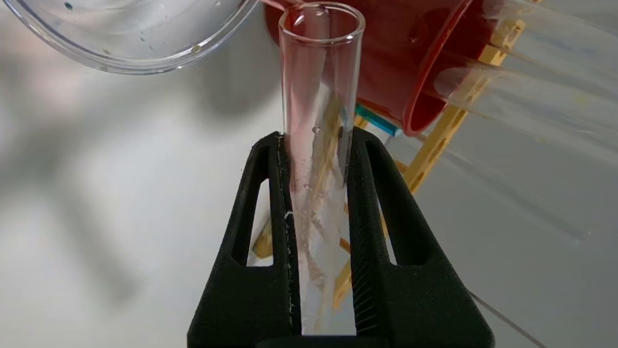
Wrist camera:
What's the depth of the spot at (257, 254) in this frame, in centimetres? 37.2
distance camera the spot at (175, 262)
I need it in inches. 10.6
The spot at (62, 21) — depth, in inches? 4.6
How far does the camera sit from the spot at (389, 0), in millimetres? 152
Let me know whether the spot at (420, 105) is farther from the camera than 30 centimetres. no
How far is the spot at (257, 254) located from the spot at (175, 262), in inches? 4.4
